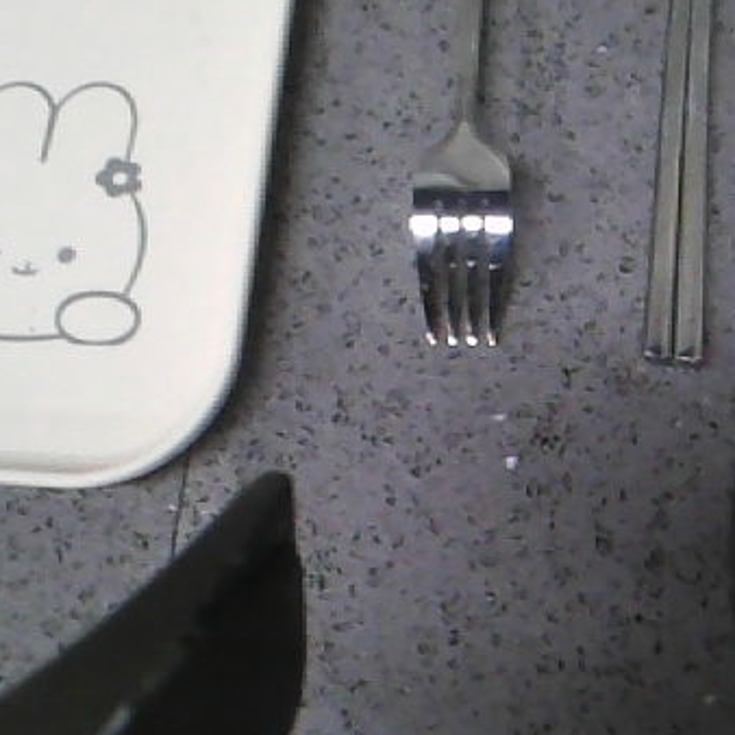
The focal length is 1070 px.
The along-axis distance from the fingertips to the fork at pixel (x=462, y=185) works out to 148 mm.
Aligning the TCP with the fork at pixel (x=462, y=185) requires a shift to the left.
